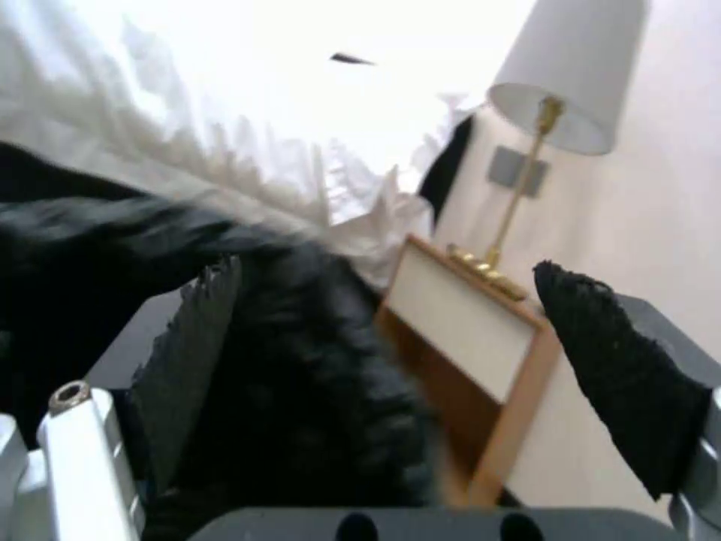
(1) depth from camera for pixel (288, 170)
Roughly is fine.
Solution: about 72 cm
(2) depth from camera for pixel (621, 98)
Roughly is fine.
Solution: about 84 cm
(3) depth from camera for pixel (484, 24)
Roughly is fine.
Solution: about 131 cm
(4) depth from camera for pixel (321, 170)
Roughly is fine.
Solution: about 77 cm
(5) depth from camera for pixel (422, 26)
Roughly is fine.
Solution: about 141 cm
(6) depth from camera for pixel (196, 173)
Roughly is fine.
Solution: about 60 cm
